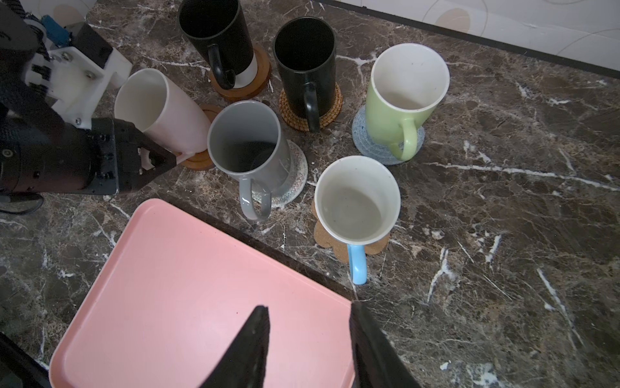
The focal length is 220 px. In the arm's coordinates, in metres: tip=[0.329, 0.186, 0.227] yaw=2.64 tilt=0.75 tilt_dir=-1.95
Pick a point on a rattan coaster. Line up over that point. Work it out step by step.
Rattan coaster: pixel (291, 117)
Where the gripper would land: (325, 277)
Offset right in the image ~ -0.048 m
Offset up in the image ~ 0.234 m
Image right, in the arm's axes = (cos(yaw), sin(yaw)) = (cos(2.64), sin(2.64)) = (-0.877, 0.481)
Image up, in the arm's axes = (-sin(yaw), cos(yaw)) = (-0.481, -0.877)
Move = offset right * image right + offset up * image up = -0.048 * (-0.877, 0.481) + 0.234 * (-0.481, -0.877) = (-0.070, -0.228) m
Target = tip + move = (0.329, 0.186) + (-0.070, -0.228) = (0.259, -0.042) m
Distance to move = sqrt((-0.070)**2 + (-0.228)**2) = 0.239 m
Lined up already (within 0.02 m)? 0.239 >= 0.02, so no
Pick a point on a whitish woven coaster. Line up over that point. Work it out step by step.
Whitish woven coaster: pixel (297, 175)
Where the gripper would land: (325, 277)
Offset right in the image ~ -0.038 m
Offset up in the image ~ 0.139 m
Image right, in the arm's axes = (cos(yaw), sin(yaw)) = (cos(2.64), sin(2.64)) = (-0.877, 0.481)
Image up, in the arm's axes = (-sin(yaw), cos(yaw)) = (-0.481, -0.877)
Move = offset right * image right + offset up * image up = -0.038 * (-0.877, 0.481) + 0.139 * (-0.481, -0.877) = (-0.034, -0.140) m
Target = tip + move = (0.329, 0.186) + (-0.034, -0.140) = (0.295, 0.046) m
Distance to move = sqrt((-0.034)**2 + (-0.140)**2) = 0.144 m
Lined up already (within 0.02 m)? 0.144 >= 0.02, so no
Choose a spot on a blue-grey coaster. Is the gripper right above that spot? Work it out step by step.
Blue-grey coaster: pixel (369, 144)
Where the gripper would land: (325, 277)
Offset right in the image ~ 0.073 m
Offset up in the image ~ 0.180 m
Image right, in the arm's axes = (cos(yaw), sin(yaw)) = (cos(2.64), sin(2.64)) = (-0.877, 0.481)
Image up, in the arm's axes = (-sin(yaw), cos(yaw)) = (-0.481, -0.877)
Move = offset right * image right + offset up * image up = 0.073 * (-0.877, 0.481) + 0.180 * (-0.481, -0.877) = (-0.151, -0.123) m
Target = tip + move = (0.329, 0.186) + (-0.151, -0.123) = (0.178, 0.063) m
Distance to move = sqrt((-0.151)**2 + (-0.123)**2) = 0.195 m
Lined up (within 0.02 m)? 0.195 >= 0.02, so no
